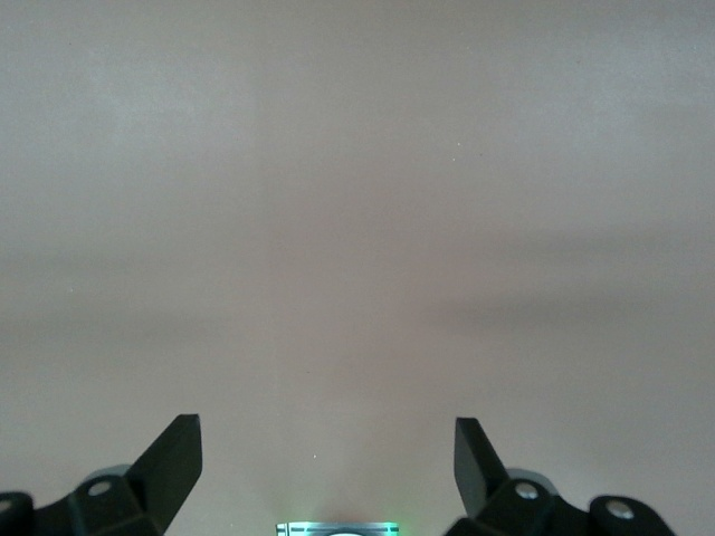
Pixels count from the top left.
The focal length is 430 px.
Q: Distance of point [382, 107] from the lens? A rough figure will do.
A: Maybe 52 centimetres.
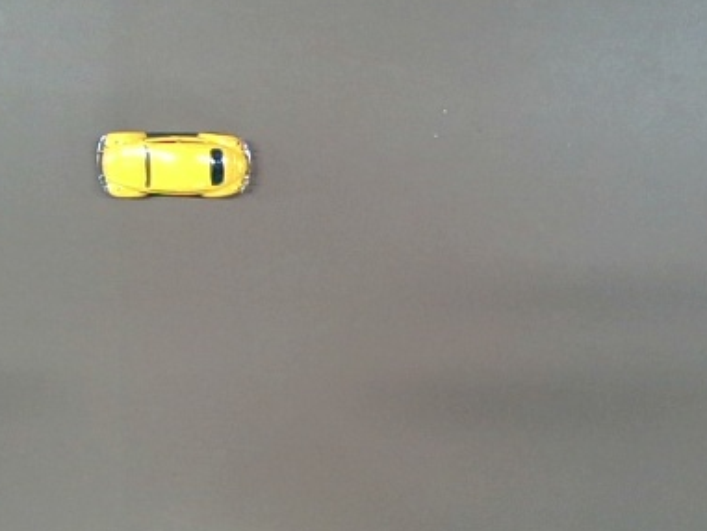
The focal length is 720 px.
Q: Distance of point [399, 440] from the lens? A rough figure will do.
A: Maybe 60 centimetres.
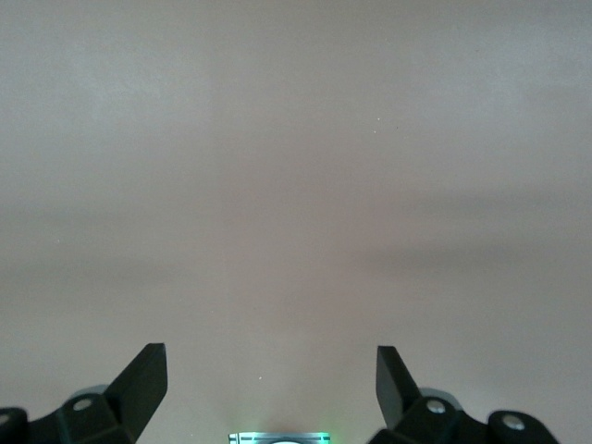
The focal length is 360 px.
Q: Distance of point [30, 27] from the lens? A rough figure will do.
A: Maybe 50 centimetres.
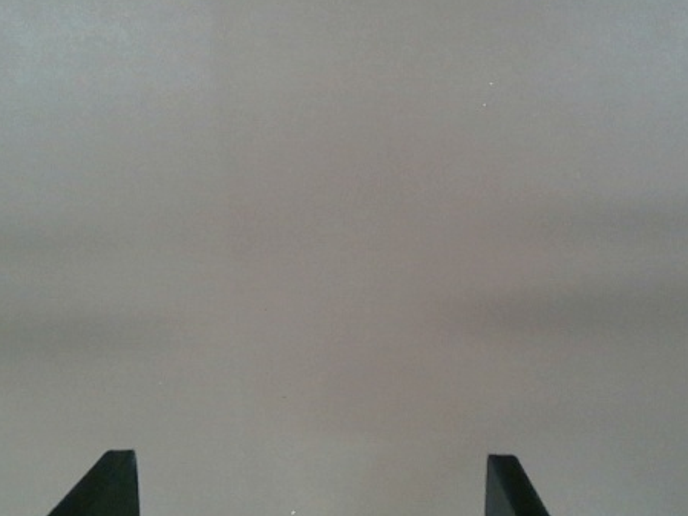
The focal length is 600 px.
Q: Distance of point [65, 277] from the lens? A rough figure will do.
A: Maybe 59 centimetres.
